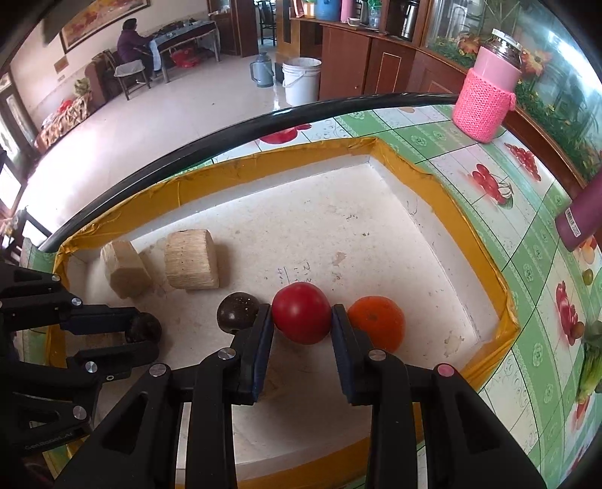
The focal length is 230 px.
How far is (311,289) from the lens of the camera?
4.46 inches

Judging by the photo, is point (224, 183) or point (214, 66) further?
point (214, 66)

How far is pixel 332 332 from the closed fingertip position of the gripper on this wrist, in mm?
26

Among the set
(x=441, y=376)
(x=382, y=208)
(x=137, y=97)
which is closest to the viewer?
(x=441, y=376)

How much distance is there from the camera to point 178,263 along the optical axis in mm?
118

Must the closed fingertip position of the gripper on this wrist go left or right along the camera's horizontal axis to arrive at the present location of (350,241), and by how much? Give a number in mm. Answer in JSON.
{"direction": "right", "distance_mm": 34}

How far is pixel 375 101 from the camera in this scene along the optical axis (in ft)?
0.820

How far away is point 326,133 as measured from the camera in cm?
21.8

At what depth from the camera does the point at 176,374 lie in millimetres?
68

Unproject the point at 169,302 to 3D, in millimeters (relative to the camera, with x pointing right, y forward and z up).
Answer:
(-88, 137, -35)

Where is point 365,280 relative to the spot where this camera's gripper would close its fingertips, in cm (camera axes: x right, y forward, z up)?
(4.2, 1.6, 1.7)

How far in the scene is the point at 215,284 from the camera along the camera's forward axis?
128mm

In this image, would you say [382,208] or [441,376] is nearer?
[441,376]

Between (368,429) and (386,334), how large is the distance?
0.206 ft

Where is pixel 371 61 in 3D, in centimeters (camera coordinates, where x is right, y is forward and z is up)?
(38.9, 89.1, 102.4)

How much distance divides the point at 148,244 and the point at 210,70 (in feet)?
11.027

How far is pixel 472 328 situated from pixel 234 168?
0.672 feet

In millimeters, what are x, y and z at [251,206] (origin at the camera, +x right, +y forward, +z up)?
(-36, 171, 34)

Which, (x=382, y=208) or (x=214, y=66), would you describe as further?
(x=214, y=66)

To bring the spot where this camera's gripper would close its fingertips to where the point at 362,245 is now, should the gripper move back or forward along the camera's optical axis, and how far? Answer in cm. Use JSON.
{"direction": "forward", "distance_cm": 2.7}

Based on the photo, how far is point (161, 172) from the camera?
188mm

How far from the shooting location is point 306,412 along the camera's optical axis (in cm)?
10.7

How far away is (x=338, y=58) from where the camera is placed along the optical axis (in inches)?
40.27

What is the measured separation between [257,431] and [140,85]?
13.664 ft

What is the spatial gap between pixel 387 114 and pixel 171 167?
0.854 ft

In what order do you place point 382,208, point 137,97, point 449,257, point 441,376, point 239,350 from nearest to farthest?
point 441,376, point 239,350, point 449,257, point 382,208, point 137,97

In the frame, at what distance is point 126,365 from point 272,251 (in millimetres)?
119
